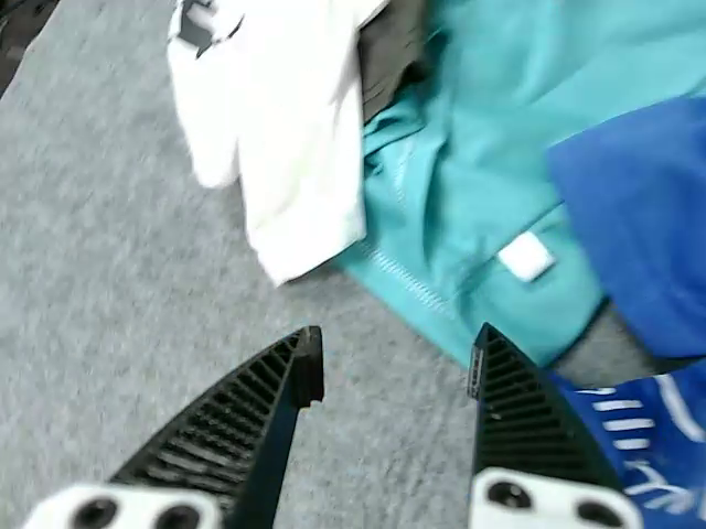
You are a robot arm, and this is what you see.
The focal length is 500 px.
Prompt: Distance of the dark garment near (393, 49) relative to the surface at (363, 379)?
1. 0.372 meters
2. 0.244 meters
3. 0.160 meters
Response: 3

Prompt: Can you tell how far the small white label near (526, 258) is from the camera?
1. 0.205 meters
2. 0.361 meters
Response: 1

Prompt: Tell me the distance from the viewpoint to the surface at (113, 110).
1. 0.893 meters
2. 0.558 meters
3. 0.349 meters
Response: 3

